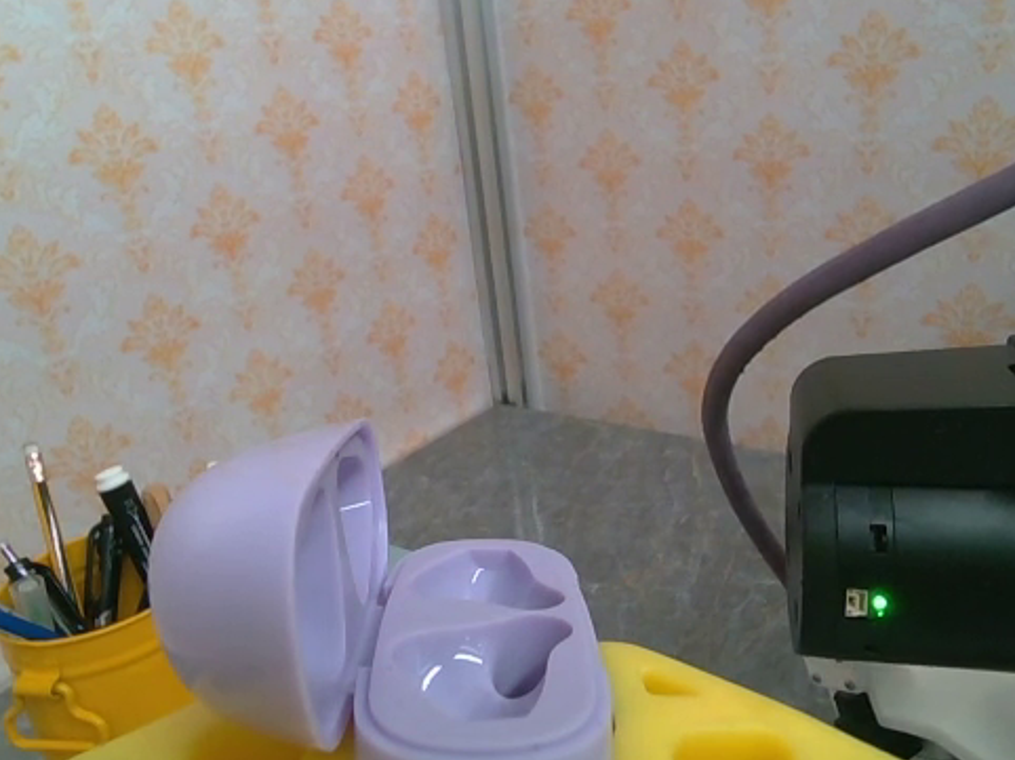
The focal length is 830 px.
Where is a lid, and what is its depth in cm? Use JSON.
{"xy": [266, 580], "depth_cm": 6.4}
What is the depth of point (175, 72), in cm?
55.9
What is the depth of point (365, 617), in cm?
7.8
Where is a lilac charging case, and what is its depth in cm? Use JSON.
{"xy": [462, 666], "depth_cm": 7.4}
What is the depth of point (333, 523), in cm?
7.7
